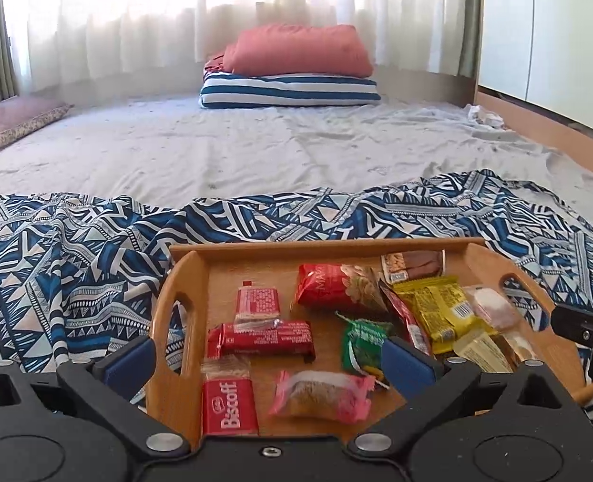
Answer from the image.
At what distance from the camera does the patterned cloth at <11, 276> appear?
A. 773 mm B. 500 mm C. 323 mm
C. 323 mm

At what distance from the camera does the wooden tray at <182, 286> appear?
A. 94 mm B. 167 mm C. 296 mm D. 526 mm
C. 296 mm

At what distance from the camera does the Biscoff packet at <230, 407> appear?
A. 120 mm B. 214 mm
B. 214 mm

At what distance from the camera does the point at <358, 184> appear?
A. 586 mm B. 3193 mm C. 1032 mm D. 1815 mm
A. 586 mm

At what distance from the camera does the point at <213, 361> appear?
A. 250 mm B. 496 mm C. 986 mm
A. 250 mm

